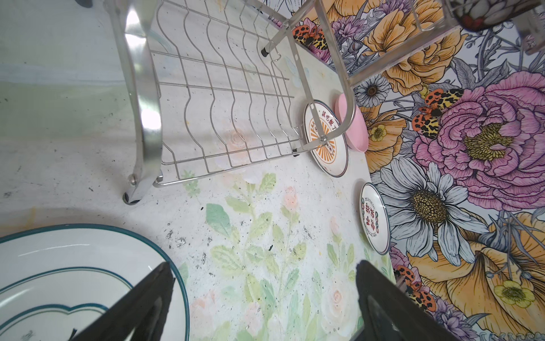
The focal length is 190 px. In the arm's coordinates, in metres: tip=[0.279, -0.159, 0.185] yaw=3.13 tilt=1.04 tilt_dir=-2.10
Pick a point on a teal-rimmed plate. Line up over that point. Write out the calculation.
Teal-rimmed plate: pixel (59, 266)
Where the gripper would land: (165, 260)
Gap right in the image: about -0.084 m
Gap up in the image: about -0.001 m
Image right, in the arm's axes = (cos(yaw), sin(yaw)) = (cos(3.13), sin(3.13)) = (-1.000, 0.012)
Image up, in the arm's axes = (-sin(yaw), cos(yaw)) = (-0.012, -1.000)
Move = gap right * image right + gap up * image up = -0.084 * (-1.000, 0.012) + (-0.001) * (-0.012, -1.000) = (0.084, 0.000) m
New position = tip + move = (0.279, -0.159) + (0.084, 0.000) = (0.363, -0.159) m
Length of the move = sqrt(0.084^2 + 0.000^2) = 0.084 m
Lined up before the move (within 0.02 m)? 0.084 >= 0.02, so no
